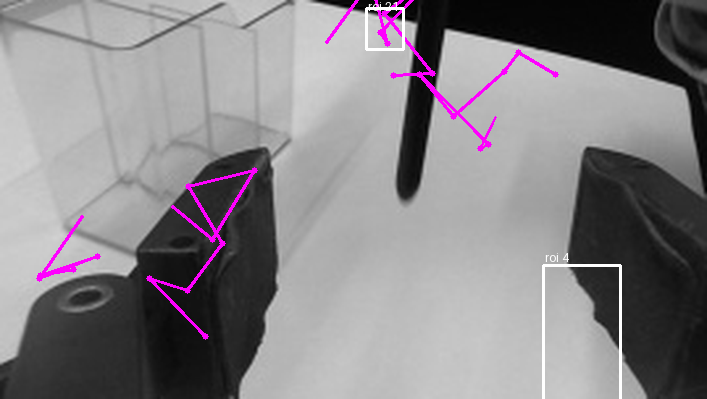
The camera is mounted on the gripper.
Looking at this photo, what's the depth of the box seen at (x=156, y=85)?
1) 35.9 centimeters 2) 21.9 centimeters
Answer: 2) 21.9 centimeters
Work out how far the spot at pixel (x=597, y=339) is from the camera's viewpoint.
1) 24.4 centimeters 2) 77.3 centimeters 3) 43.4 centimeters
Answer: 1) 24.4 centimeters
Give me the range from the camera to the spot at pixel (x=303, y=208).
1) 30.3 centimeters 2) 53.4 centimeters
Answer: 1) 30.3 centimeters
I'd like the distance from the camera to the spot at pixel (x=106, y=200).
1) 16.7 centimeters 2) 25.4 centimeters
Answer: 2) 25.4 centimeters
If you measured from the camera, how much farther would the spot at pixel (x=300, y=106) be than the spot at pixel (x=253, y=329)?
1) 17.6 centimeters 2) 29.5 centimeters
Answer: 2) 29.5 centimeters
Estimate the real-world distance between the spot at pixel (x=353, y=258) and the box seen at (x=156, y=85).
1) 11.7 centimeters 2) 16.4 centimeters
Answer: 1) 11.7 centimeters
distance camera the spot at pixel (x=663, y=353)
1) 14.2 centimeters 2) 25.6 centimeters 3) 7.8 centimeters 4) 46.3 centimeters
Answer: 3) 7.8 centimeters
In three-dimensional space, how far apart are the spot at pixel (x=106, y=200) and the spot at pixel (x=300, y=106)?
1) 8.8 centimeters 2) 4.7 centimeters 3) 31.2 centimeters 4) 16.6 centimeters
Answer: 4) 16.6 centimeters
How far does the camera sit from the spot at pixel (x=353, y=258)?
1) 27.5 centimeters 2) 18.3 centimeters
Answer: 1) 27.5 centimeters
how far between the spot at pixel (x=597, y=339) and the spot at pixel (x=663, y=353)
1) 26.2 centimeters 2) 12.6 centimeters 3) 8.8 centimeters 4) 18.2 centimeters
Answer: 4) 18.2 centimeters
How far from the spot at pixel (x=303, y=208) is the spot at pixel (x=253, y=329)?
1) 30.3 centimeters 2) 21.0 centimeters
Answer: 2) 21.0 centimeters
